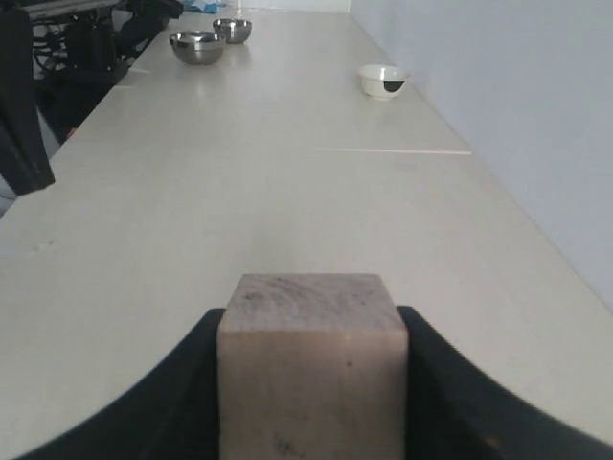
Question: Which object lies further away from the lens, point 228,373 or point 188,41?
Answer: Point 188,41.

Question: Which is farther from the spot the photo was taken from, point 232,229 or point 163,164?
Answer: Point 163,164.

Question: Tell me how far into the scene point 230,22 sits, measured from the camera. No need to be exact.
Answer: 150 cm.

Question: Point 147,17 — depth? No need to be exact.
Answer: 154 cm.

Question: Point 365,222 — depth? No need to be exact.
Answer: 64 cm.

